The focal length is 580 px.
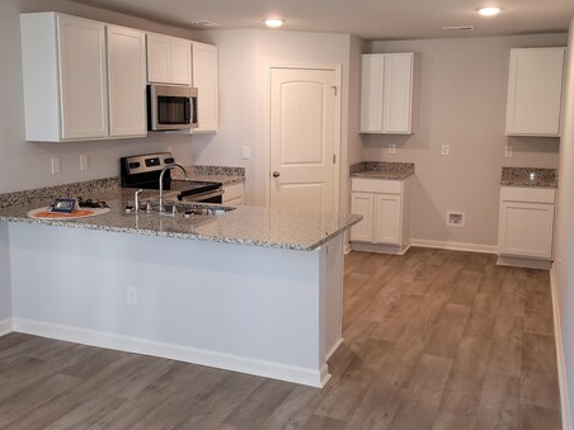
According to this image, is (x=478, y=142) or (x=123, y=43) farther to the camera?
(x=478, y=142)

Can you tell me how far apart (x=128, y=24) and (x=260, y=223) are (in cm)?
247

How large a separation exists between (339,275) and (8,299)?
2321mm

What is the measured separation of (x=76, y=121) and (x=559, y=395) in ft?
11.4

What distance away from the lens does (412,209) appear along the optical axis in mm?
6783

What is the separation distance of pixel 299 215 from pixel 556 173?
137 inches

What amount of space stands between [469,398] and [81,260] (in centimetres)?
254

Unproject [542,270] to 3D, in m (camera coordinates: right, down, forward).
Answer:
(2.57, 0.56, 5.85)

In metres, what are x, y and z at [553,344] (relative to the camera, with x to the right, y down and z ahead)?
(1.80, 0.87, 3.98)

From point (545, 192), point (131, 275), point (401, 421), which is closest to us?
point (401, 421)

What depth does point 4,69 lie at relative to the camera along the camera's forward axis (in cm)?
377

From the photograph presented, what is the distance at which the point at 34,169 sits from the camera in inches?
161

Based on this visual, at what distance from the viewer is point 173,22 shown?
518 centimetres

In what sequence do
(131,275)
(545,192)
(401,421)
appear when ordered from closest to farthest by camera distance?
(401,421)
(131,275)
(545,192)

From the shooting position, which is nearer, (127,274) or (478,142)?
(127,274)

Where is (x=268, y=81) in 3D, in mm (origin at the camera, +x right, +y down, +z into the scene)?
(-184, -1333, 5699)

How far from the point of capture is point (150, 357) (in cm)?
371

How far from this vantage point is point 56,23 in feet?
12.3

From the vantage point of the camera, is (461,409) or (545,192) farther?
(545,192)

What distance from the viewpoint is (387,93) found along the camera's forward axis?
6357 mm

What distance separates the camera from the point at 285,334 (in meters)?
3.40

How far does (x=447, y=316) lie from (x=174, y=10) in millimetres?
3247

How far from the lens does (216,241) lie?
3.19 meters
